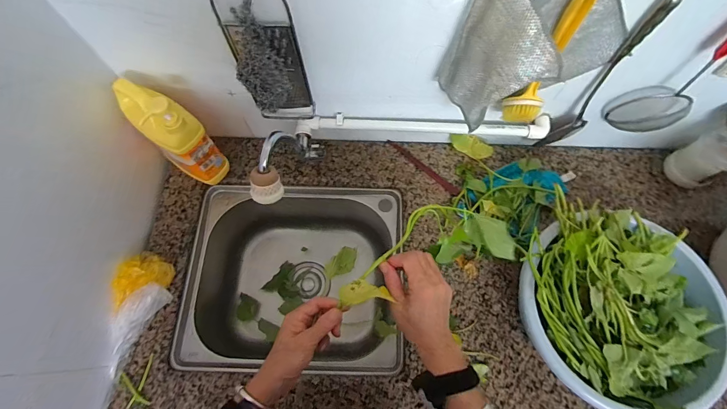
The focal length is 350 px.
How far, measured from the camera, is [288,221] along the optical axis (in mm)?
867

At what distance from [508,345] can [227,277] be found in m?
0.597

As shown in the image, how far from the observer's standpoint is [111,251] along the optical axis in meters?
0.600

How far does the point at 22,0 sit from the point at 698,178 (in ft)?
3.823

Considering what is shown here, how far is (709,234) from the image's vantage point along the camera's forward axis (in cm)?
68.6

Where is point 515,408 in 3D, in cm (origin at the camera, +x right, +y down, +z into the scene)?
(25.5, 34.1, 58.0)

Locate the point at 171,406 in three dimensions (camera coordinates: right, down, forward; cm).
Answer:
(-31.6, 33.2, 57.0)

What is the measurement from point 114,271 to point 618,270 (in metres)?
0.799

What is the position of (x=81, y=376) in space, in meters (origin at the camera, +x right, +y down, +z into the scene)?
(-0.430, 0.263, 0.530)

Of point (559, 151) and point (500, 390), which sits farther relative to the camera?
point (559, 151)

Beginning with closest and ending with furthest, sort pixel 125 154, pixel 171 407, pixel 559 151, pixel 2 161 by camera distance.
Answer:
pixel 2 161, pixel 171 407, pixel 125 154, pixel 559 151

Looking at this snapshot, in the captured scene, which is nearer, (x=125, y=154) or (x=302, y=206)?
(x=125, y=154)

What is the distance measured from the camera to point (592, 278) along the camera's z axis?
48.6 centimetres

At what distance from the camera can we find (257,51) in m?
0.484

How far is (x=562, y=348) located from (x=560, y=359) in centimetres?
2.0

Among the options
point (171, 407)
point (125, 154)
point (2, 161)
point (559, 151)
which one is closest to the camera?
point (2, 161)

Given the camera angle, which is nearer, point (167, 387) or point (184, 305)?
point (167, 387)

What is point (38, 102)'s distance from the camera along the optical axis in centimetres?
49.7

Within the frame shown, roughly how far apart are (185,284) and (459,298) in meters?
0.521

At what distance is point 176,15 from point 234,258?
0.500 meters

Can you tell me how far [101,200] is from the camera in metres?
0.601

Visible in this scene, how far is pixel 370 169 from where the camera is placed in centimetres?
74.7

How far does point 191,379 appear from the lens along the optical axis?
590 millimetres
